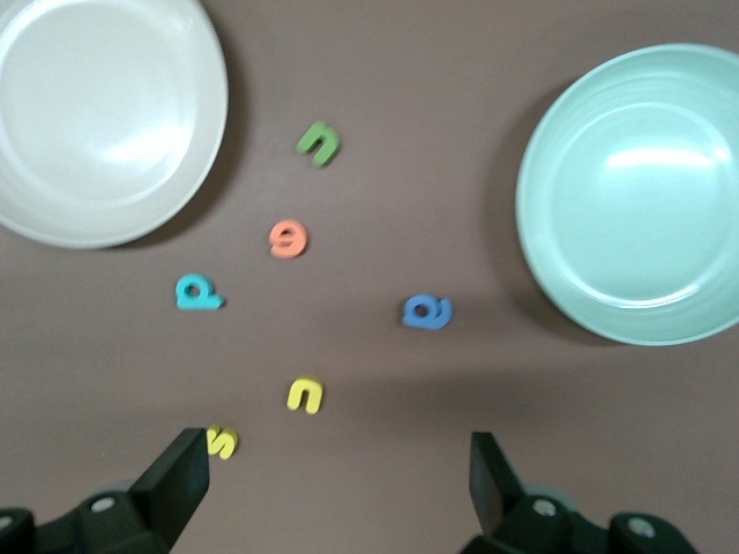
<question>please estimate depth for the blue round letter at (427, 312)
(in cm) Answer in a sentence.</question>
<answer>In this image, the depth of the blue round letter at (427, 312) is roughly 32.9 cm.</answer>
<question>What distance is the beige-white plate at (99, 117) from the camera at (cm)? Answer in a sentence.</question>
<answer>The depth of the beige-white plate at (99, 117) is 31.3 cm.</answer>
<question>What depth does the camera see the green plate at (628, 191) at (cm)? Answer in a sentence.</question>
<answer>From the viewpoint of this photo, the green plate at (628, 191) is 31.7 cm away.</answer>
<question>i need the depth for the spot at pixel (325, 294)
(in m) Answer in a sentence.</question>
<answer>In this image, the depth of the spot at pixel (325, 294) is roughly 0.331 m.</answer>
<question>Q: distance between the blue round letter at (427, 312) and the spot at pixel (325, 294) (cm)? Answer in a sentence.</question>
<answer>The distance separating the blue round letter at (427, 312) and the spot at pixel (325, 294) is roughly 7.7 cm.</answer>
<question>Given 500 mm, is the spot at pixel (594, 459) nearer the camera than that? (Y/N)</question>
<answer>Y</answer>
